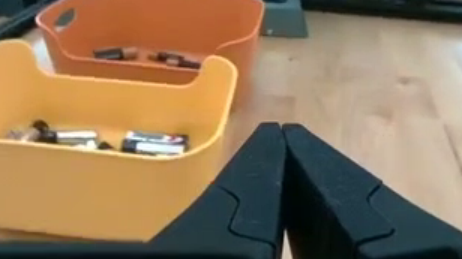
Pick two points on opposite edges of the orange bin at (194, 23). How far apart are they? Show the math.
Real size ≈ 20.8 cm
Edge pixels: (40, 15), (255, 53)
Size in the image = sqrt((255 - 40)^2 + (53 - 15)^2) = 218 px
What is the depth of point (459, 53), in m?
0.607
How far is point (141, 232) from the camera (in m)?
0.291
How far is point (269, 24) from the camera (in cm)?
63.0
